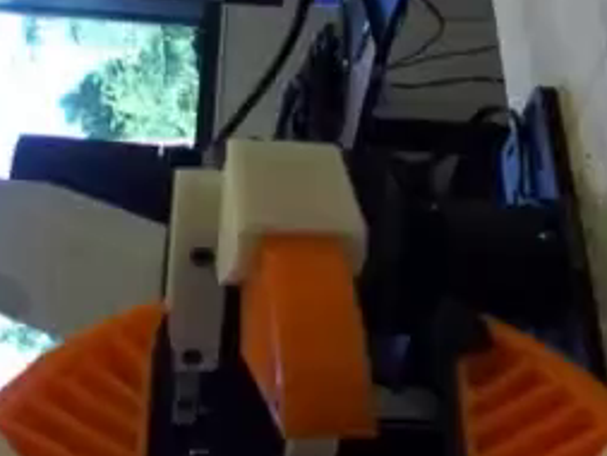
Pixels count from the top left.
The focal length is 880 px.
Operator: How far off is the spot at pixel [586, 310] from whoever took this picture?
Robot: 41.7 cm
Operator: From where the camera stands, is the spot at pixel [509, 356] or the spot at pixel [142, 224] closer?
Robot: the spot at pixel [509, 356]
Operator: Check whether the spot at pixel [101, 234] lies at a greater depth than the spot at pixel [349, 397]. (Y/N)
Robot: Y
